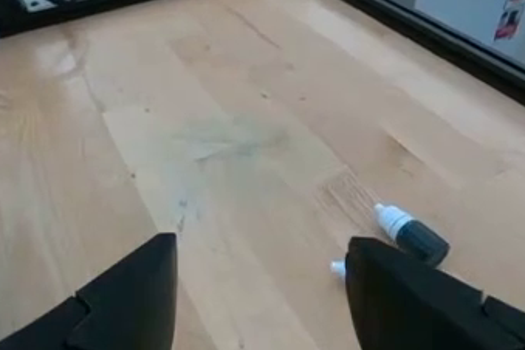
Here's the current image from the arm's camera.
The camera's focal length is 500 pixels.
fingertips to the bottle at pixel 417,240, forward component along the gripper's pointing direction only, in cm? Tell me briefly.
Approximately 15.3 cm.
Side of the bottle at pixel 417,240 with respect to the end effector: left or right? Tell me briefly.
It's right for the bottle at pixel 417,240.
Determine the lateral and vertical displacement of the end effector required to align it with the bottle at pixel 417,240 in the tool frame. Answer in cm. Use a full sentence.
It's 10.4 cm to the right and 8.2 cm down in the gripper's frame.
